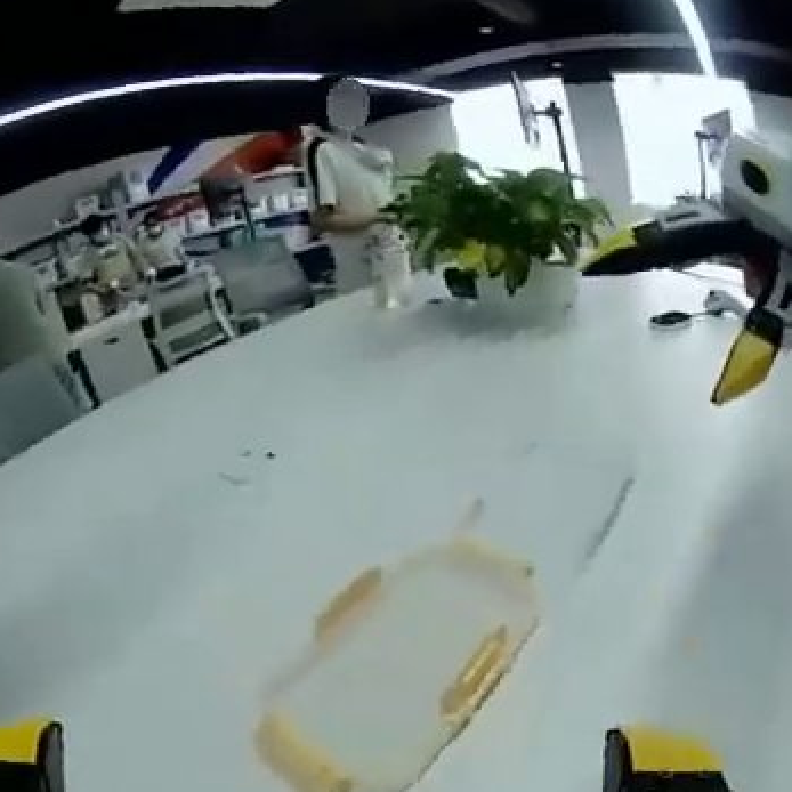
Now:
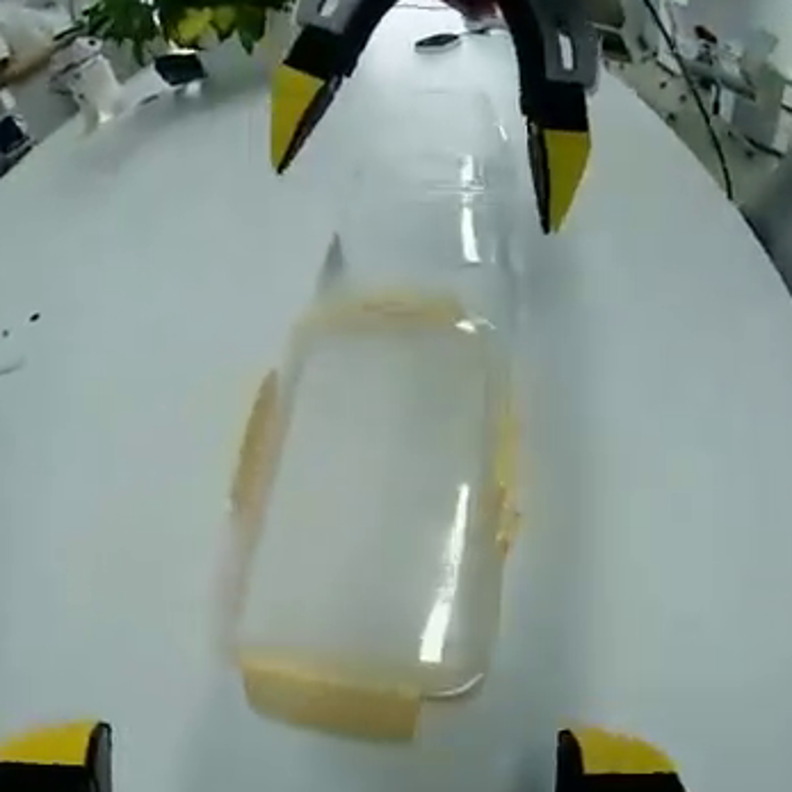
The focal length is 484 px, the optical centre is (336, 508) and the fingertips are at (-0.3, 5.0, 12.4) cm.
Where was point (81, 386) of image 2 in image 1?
[276, 519]
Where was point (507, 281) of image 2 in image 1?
[584, 565]
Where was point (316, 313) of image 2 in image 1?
[441, 544]
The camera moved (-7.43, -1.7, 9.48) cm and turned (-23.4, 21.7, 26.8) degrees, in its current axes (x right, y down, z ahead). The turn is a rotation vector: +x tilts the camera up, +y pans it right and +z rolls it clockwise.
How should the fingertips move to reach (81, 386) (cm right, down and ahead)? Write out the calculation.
Match in image 1: (276, 519)
Lens distortion: too large to triangulate
Estimated depth: about 27.3 cm
Right of the camera: about -16.5 cm
Down from the camera: about -7.8 cm
From the fingertips = (right, down, depth) - fingertips = (-16.5, -7.8, 27.3) - (-0.3, 5.0, 12.4) = (-16.2, -12.8, 14.9) cm
Between the fingers? no
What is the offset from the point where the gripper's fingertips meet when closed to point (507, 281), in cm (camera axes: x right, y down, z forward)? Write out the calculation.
Match in image 1: (584, 565)
Lens distortion: significant, but it mostly cancels in the depth
Corrected for the turn = (584, 565) rotated by (23.4, -21.7, -26.8) degrees = (349, 298)
Parallax in x = 349 - 507 = -158 px
Pixels from centre = 349 - 336 = 13 px
Depth = (focal length * move right - pixels from centre * move ahead) / parallax = (484 * (-7.43) - 13 * 9.48) / (-158) = (-3596.12 - 123.24) / (-158) = -3719.36 / (-158) = 23.5 cm
Right of the camera: about 9.5 cm
Down from the camera: about -12.6 cm
From the fingertips = (right, down, depth) - fingertips = (9.5, -12.6, 23.5) - (-0.3, 5.0, 12.4) = (9.8, -17.6, 11.1) cm
Between the fingers? no
